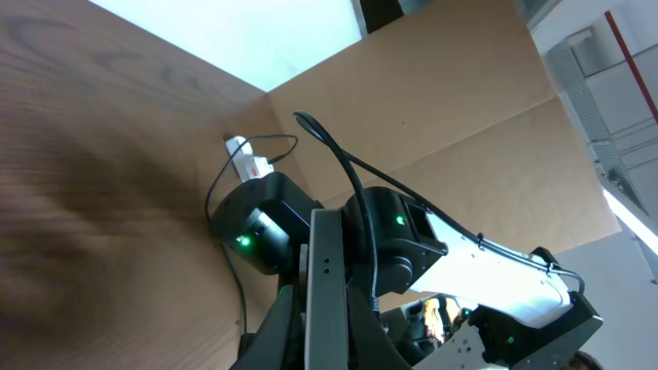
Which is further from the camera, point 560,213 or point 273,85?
point 273,85

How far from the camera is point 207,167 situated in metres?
0.59

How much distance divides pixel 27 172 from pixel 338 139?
0.81 m

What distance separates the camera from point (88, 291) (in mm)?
308

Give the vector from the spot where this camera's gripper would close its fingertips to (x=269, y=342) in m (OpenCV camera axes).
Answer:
(-0.011, -0.004, -0.032)

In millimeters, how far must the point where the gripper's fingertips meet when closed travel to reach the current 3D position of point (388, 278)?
167

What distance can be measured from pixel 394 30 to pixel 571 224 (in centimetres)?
72.3

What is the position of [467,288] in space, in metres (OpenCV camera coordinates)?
(0.123, 0.093, 0.301)

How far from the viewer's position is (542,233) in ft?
2.91

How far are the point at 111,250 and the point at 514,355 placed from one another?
0.45 metres

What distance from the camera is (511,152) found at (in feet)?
2.97

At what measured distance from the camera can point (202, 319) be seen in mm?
426

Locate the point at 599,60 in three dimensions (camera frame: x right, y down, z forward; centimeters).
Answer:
(199.1, -93.0, 245.0)

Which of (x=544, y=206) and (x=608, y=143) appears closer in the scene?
(x=544, y=206)

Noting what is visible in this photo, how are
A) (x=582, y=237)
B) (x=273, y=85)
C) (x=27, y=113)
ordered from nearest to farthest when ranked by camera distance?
1. (x=27, y=113)
2. (x=582, y=237)
3. (x=273, y=85)

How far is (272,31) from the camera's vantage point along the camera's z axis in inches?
30.71

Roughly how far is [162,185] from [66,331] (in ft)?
0.74

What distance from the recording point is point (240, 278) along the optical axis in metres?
0.54

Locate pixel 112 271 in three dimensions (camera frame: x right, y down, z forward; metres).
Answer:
(-0.224, 0.088, 0.338)

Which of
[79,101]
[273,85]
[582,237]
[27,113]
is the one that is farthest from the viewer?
[273,85]

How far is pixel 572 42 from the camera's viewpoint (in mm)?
2562

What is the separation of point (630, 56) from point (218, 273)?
3.07 metres

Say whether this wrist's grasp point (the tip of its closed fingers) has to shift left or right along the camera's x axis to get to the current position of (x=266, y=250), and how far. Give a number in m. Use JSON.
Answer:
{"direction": "left", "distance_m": 0.049}

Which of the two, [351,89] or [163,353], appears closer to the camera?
[163,353]

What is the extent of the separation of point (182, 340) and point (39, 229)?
18.9 centimetres

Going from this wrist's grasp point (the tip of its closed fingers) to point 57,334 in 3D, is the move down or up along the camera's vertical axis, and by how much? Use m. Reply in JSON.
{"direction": "down", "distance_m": 0.088}

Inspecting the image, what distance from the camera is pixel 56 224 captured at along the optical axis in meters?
0.31
